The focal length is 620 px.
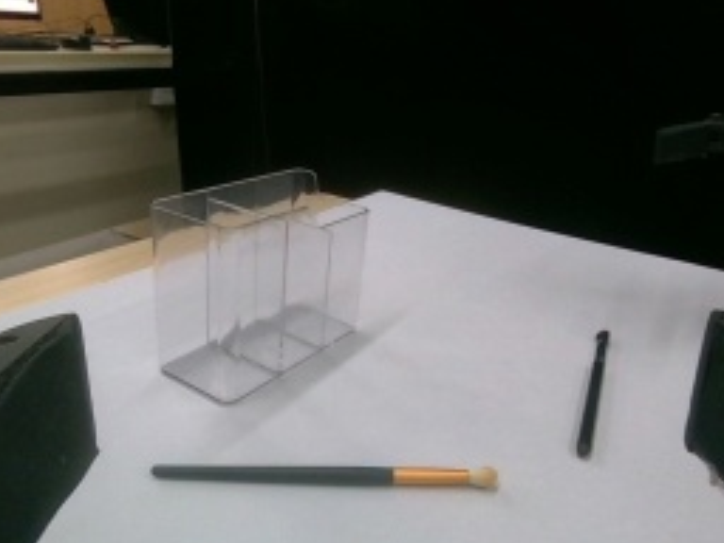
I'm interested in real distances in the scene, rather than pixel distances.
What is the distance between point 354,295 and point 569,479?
6.79 inches

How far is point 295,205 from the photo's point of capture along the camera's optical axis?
0.412 m

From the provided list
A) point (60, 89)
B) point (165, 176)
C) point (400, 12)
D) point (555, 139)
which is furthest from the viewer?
point (165, 176)

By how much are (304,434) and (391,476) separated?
5.4cm

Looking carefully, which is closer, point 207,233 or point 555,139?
point 207,233

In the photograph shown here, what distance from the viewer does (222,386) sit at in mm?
323

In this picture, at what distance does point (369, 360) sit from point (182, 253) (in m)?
0.138

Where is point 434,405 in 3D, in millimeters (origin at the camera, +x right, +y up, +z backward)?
(40, -75, -345)

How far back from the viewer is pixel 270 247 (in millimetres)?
317

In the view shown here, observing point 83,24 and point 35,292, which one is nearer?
point 35,292

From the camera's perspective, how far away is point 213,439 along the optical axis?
0.298 m

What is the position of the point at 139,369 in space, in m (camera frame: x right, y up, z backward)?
(-0.130, -0.057, -0.349)

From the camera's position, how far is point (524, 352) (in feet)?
1.358

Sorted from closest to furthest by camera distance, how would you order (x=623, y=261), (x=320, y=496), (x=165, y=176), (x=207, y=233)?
(x=320, y=496) < (x=207, y=233) < (x=623, y=261) < (x=165, y=176)

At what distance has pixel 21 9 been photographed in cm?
160.4

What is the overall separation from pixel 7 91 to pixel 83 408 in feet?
4.259

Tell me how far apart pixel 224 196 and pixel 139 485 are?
169 mm

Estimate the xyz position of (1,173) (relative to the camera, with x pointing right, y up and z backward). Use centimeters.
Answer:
(-86.2, 23.4, -142.3)

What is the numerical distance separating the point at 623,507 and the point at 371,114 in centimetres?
94.1

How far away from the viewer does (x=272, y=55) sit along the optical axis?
1232 millimetres

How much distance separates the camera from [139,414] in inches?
12.23

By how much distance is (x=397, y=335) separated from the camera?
1.377 feet

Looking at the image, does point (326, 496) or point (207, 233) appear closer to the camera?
point (326, 496)
